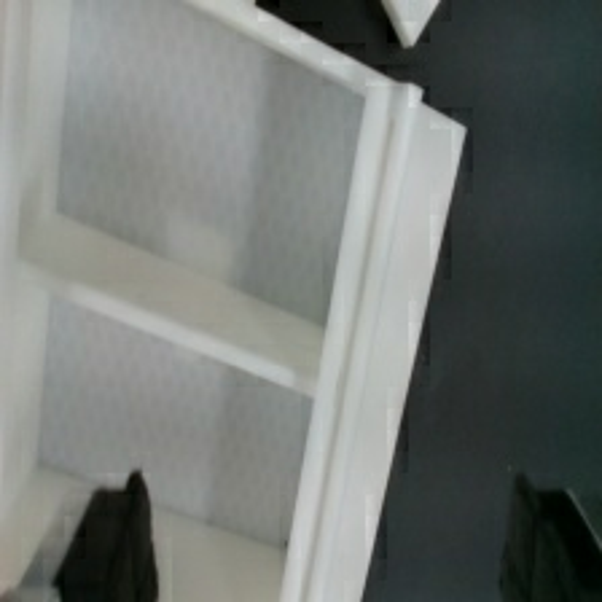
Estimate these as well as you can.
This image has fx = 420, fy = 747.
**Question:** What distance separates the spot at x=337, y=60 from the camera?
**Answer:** About 12.9 cm.

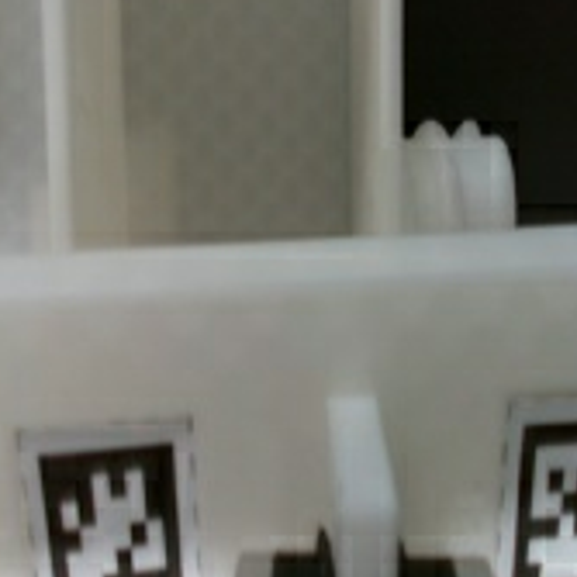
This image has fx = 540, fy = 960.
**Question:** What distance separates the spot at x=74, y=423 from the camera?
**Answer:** About 7.9 cm.

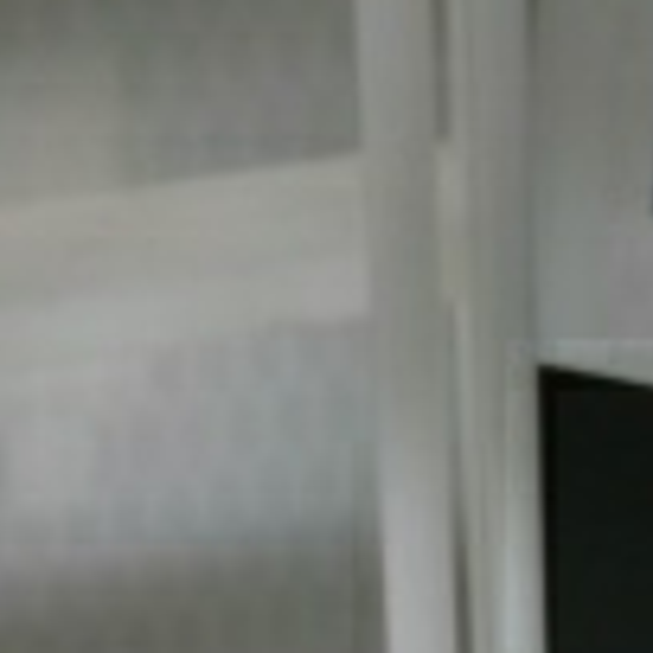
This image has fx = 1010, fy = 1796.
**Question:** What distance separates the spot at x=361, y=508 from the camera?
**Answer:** About 14.3 cm.

